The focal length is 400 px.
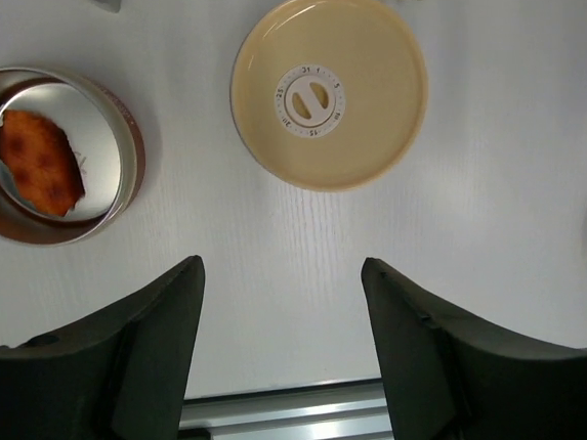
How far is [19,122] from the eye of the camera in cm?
26.0

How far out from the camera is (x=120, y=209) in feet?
0.87

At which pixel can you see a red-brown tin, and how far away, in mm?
(127,142), 255 mm

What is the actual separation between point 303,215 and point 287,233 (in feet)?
0.07

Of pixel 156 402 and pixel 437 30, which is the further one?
pixel 437 30

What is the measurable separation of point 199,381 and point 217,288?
9.1cm

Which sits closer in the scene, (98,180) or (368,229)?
(98,180)

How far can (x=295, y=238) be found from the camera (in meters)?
0.33

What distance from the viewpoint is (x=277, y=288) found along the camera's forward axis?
0.34m

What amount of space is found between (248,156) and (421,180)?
14.4cm

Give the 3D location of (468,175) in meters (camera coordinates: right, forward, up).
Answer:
(0.147, 0.335, 0.037)

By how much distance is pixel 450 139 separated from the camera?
0.33 metres

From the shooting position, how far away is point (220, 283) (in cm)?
33.2

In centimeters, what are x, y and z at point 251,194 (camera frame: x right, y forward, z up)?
(-3.3, 31.6, 2.0)

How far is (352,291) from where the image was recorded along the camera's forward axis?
349mm

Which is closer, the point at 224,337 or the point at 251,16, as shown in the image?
the point at 251,16

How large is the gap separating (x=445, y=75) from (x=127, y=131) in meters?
0.24

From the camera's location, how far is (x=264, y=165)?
0.785 ft
